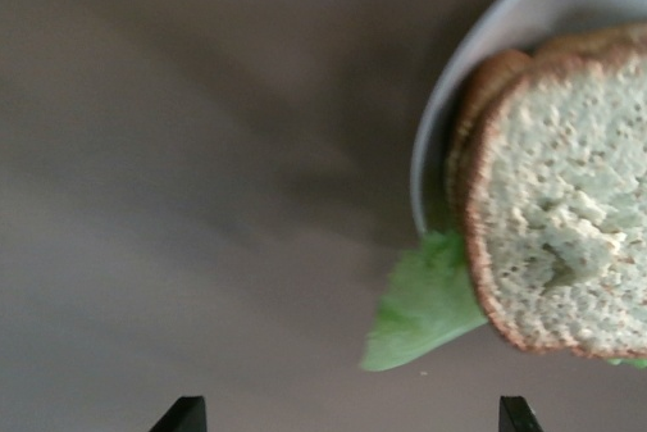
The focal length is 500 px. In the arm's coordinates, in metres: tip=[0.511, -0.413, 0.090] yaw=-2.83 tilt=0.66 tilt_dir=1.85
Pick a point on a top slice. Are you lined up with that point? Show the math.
Top slice: at (625, 226)
Going straight down, the gripper lands at: (366, 214)
Gap right in the image ≈ 0.089 m
Gap up in the image ≈ 0.043 m, after correcting for the viewing angle (in raw pixels, the point is below the landing spot)
Image right, in the arm's axes = (cos(yaw), sin(yaw)) = (cos(-2.83), sin(-2.83)) = (-0.952, -0.307)
Image up, in the arm's axes = (-sin(yaw), cos(yaw)) = (0.307, -0.952)
Move = gap right * image right + gap up * image up = 0.089 * (-0.952, -0.307) + 0.043 * (0.307, -0.952) = (-0.072, -0.068) m
Target = tip + move = (0.511, -0.413) + (-0.072, -0.068) = (0.439, -0.481) m
Distance to move = sqrt((-0.072)^2 + (-0.068)^2) = 0.099 m
Lined up (within 0.02 m)? 0.099 >= 0.02, so no
